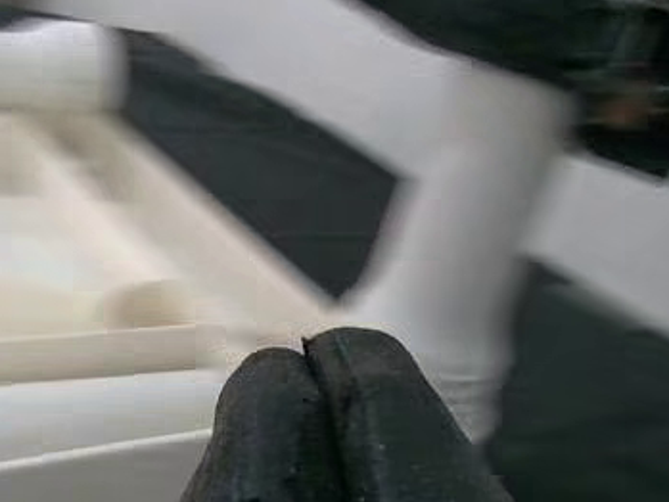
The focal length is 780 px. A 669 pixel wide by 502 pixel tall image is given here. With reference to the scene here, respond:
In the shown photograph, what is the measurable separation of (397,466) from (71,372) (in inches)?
6.23

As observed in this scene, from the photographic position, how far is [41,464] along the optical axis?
0.570 feet

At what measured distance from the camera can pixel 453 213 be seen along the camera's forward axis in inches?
9.29

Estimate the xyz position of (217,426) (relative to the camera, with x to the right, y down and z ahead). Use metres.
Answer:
(-0.012, 0.018, 0.080)

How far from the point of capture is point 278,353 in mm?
90

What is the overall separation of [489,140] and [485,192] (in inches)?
0.61

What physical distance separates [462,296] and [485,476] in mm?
179

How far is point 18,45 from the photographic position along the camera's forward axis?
0.36 m

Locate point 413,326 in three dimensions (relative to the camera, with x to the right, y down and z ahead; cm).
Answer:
(2.4, 2.4, 25.0)

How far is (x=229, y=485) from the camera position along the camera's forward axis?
66 millimetres

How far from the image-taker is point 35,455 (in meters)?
0.17

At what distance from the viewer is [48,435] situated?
178 millimetres

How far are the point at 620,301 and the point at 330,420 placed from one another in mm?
516

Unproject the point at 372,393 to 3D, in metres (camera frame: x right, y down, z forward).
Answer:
(0.004, 0.014, 0.076)

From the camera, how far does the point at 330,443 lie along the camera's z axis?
0.237 ft

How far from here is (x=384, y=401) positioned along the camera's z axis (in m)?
0.07

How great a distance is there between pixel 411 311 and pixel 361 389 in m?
0.17
